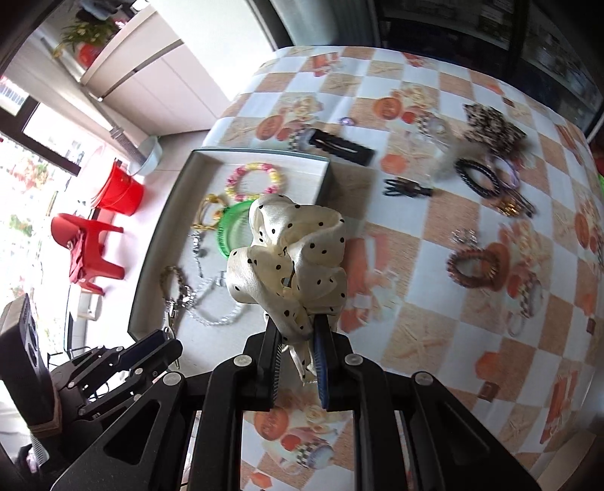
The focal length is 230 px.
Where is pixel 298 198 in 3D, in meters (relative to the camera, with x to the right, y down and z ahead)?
(0.003, -0.067, 0.261)

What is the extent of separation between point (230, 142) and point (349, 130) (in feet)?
0.602

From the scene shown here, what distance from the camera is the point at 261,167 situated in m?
0.279

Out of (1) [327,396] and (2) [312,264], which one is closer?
(1) [327,396]

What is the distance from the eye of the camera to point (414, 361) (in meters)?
0.188

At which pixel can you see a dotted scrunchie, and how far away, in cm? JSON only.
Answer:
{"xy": [290, 260], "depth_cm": 10.6}

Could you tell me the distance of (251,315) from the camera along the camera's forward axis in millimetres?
246

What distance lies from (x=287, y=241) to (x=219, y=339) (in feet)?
0.645

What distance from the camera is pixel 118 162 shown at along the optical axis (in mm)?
1297

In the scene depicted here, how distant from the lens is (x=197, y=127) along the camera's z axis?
43.18 inches

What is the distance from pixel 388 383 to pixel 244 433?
0.826 feet

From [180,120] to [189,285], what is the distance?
1247mm

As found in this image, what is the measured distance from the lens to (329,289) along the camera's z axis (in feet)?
0.355

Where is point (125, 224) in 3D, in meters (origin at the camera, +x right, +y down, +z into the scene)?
(-1.195, -0.233, 1.294)

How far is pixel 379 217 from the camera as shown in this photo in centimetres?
23.1

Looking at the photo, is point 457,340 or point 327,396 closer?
point 327,396

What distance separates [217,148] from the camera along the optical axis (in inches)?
10.95
